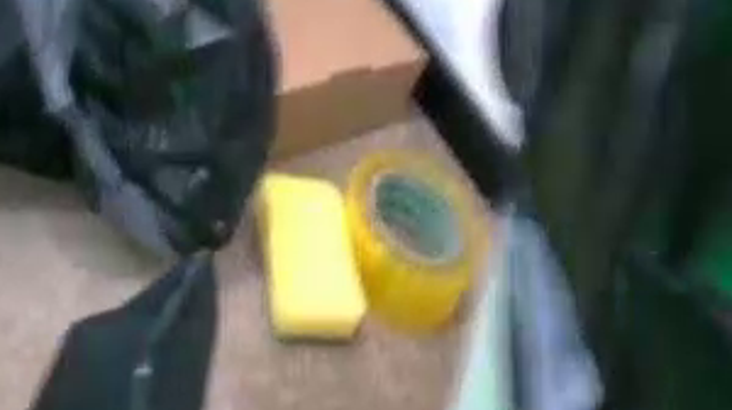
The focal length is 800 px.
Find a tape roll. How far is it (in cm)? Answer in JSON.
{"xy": [408, 211], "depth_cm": 68.7}
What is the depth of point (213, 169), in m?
0.554
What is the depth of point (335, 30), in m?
0.734
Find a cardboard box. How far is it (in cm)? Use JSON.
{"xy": [350, 69], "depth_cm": 71.0}
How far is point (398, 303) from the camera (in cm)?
63.2
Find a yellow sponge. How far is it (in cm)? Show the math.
Position in the image: (311, 272)
Opposite edges: (266, 261), (353, 250)
Size in pixels = √((353 - 266)² + (261 - 250)²) = 88 px
Real size ≈ 7.0 cm
Distance = focal length · real size / size in pixels = 800 · 7.0 / 88 = 63.6 cm
